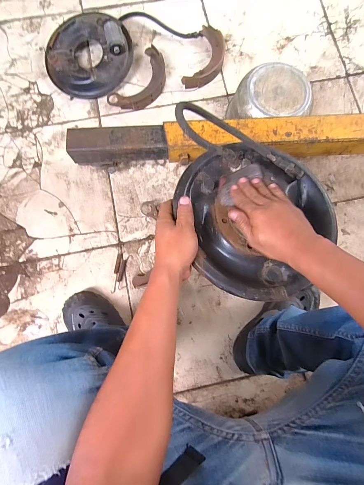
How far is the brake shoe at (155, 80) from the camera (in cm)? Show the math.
Edge pixels: (158, 50), (112, 106)
Real size across the line of sight ~ 22.6 cm
Size in the image = sqrt((158 - 112)**2 + (106 - 50)**2) = 72 px
Focal length ~ 260 px
Depth = focal length * real size / size in the image = 260 * 22.6 / 72 = 81.6 cm
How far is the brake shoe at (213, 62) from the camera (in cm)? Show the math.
Edge pixels: (217, 29), (192, 89)
Real size across the line of sight ~ 20.4 cm
Size in the image = sqrt((217 - 192)**2 + (89 - 29)**2) = 65 px
Depth = focal length * real size / size in the image = 260 * 20.4 / 65 = 81.6 cm
